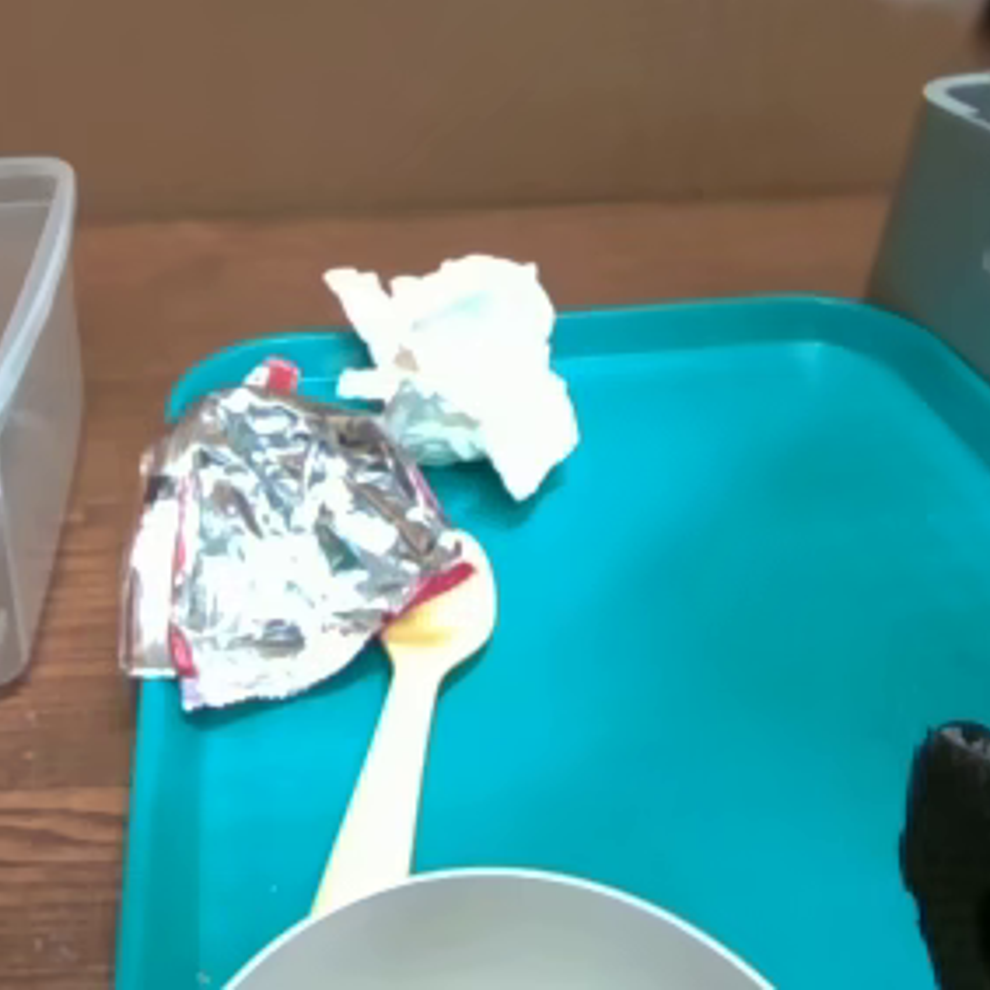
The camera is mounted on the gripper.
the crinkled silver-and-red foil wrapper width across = 93 mm.
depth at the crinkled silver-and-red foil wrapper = 317 mm.
